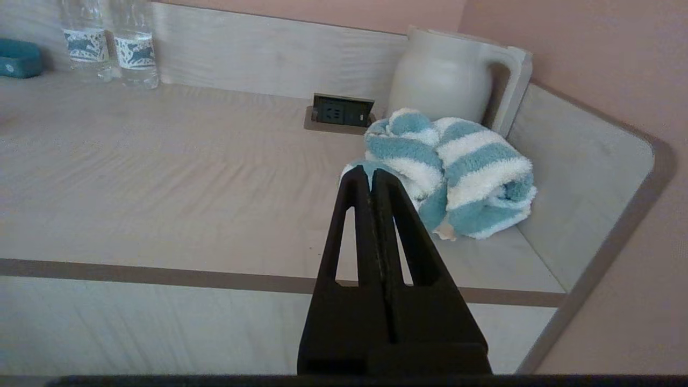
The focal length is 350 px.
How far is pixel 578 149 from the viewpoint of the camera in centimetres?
34.0

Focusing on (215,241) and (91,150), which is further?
(91,150)

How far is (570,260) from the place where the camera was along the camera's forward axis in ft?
1.12

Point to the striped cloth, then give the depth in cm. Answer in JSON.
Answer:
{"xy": [457, 177], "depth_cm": 35.3}

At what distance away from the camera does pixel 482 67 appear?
443 millimetres

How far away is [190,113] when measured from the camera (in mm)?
622

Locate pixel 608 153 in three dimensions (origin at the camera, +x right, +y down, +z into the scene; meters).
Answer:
(0.235, -0.037, 0.306)

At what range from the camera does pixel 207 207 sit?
39.4 centimetres

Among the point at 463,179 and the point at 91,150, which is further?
the point at 91,150

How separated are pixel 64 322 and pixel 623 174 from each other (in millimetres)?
525

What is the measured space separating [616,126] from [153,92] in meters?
0.75

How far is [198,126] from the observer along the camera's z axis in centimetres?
57.8

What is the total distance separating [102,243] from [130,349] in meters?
0.12

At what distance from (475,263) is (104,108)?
2.090 ft

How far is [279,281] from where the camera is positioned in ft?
1.05

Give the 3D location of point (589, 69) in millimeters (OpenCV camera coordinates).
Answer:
(255, -132, 358)

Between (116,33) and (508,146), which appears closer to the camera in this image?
(508,146)

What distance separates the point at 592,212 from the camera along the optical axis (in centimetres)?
32.0
